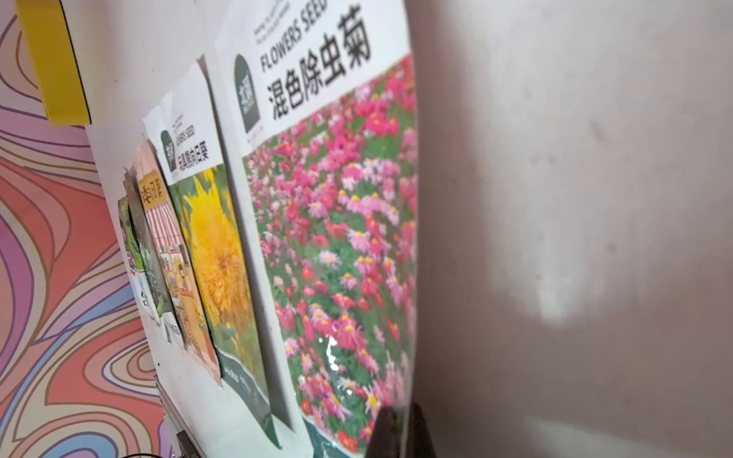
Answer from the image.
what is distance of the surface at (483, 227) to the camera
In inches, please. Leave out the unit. 2.7
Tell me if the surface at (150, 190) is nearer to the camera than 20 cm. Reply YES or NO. NO
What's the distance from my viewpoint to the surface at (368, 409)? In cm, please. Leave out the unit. 11.9
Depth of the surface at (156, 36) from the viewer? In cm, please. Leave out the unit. 20.8
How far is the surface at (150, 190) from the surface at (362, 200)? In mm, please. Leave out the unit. 276
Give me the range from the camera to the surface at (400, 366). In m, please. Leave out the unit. 0.100
